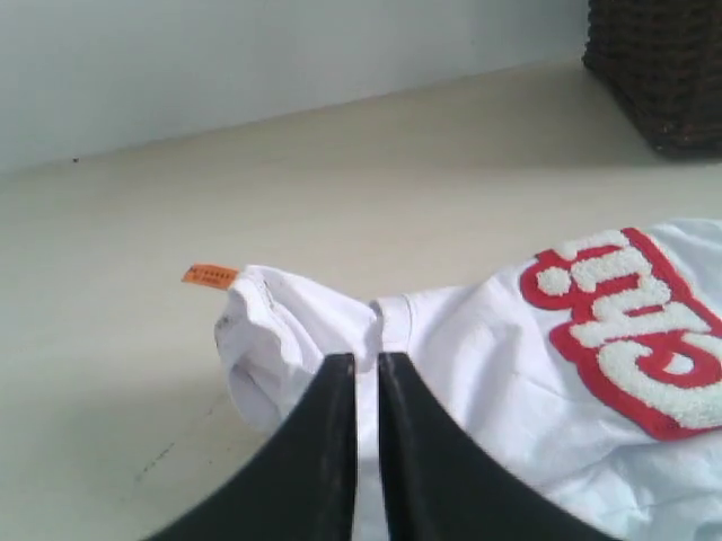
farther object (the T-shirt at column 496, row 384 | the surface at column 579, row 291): The surface at column 579, row 291.
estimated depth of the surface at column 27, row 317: 44.0 centimeters.
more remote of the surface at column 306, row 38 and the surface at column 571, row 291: The surface at column 306, row 38.
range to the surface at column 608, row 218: 43.9 centimeters.
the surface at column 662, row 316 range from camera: 29.6 centimeters.
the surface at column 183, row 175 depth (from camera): 58.2 centimeters.
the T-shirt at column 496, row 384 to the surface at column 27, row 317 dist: 36.8 centimeters.
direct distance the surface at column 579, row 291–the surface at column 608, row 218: 14.5 centimeters.
